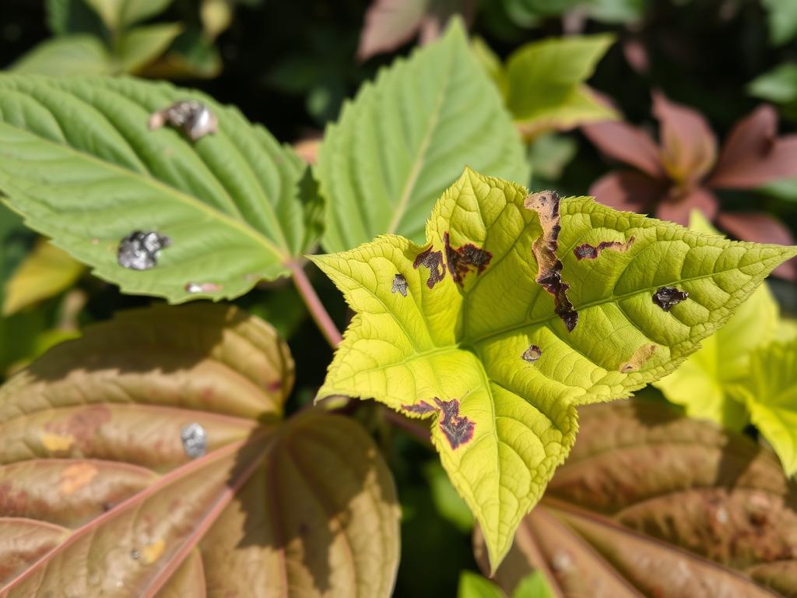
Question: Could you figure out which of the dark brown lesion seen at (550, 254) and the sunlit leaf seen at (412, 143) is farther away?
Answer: The sunlit leaf.

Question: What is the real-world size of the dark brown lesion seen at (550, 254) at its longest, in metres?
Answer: Approx. 0.021 metres.

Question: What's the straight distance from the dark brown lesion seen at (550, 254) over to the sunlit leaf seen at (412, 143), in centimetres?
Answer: Approx. 5.5 centimetres.

